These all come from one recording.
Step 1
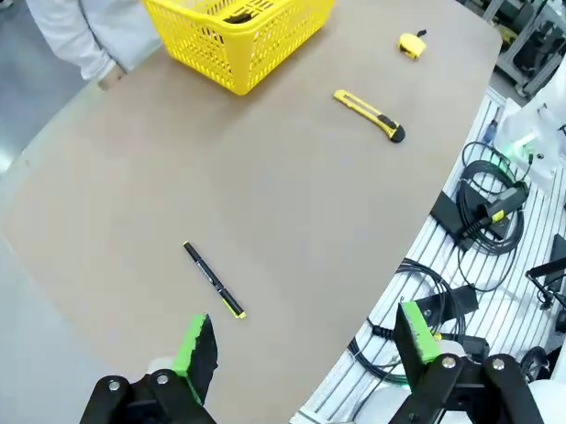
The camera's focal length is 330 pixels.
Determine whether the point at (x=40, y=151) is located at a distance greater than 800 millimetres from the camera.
Yes
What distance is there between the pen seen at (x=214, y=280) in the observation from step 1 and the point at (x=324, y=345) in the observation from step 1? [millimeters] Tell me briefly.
Roughly 179 millimetres in a straight line.
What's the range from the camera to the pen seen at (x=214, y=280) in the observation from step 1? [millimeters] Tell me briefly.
Around 443 millimetres.
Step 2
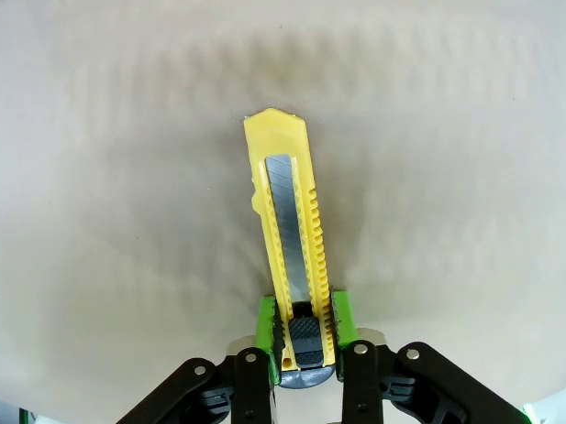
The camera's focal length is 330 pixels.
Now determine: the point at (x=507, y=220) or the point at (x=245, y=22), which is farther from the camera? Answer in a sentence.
The point at (x=507, y=220) is the farther one.
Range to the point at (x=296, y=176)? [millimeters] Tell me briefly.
About 123 millimetres from the camera.
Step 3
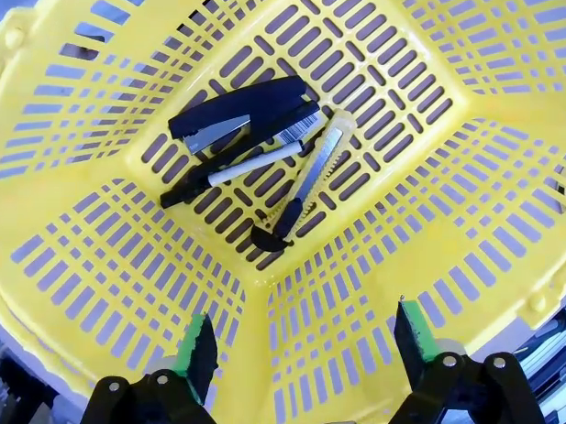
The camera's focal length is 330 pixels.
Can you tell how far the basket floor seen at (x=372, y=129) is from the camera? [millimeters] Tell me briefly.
Estimated at 276 millimetres.
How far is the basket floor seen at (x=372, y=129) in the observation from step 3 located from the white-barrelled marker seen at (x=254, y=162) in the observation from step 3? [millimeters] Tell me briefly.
Around 106 millimetres, point to point.
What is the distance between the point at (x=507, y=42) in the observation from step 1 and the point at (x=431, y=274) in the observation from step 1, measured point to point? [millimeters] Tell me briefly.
Roughly 2190 millimetres in a straight line.
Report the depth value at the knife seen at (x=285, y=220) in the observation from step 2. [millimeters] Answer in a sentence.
That's 126 millimetres.
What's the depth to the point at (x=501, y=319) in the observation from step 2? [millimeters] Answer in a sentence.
It's about 161 millimetres away.
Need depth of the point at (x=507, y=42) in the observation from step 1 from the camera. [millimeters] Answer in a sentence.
The point at (x=507, y=42) in the observation from step 1 sits about 1747 millimetres away.
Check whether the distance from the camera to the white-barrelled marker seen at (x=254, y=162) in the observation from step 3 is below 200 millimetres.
No
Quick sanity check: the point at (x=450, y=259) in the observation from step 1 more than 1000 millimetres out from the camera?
No
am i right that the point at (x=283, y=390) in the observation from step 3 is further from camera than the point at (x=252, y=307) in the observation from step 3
No
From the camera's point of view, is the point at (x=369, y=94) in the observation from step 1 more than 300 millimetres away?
Yes
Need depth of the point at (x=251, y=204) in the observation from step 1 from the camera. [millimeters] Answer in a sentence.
It's about 491 millimetres away.
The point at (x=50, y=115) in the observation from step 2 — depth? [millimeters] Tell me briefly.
Around 124 millimetres.
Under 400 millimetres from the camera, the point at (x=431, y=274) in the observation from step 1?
No
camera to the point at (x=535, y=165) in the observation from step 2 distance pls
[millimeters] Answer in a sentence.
It's 126 millimetres away.
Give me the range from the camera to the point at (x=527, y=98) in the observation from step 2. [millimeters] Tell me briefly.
Roughly 115 millimetres.
